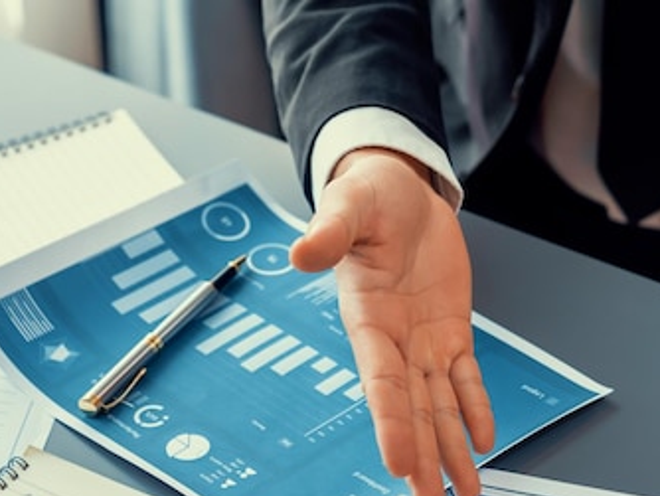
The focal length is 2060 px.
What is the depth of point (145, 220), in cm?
109.2
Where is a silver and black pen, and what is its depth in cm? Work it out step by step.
Location: (155, 344)
Opposite edges: (85, 412), (246, 255)
Size in the image = √((246 − 85)² + (412 − 255)²) = 225 px
Real size ≈ 10.9 cm
Distance from the camera = focal length × real size ÷ size in the image = 2060 × 10.9 ÷ 225 = 99.8 cm
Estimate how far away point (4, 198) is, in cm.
113.7
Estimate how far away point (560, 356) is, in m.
1.025
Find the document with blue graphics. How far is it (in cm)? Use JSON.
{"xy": [234, 368], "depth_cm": 101.7}
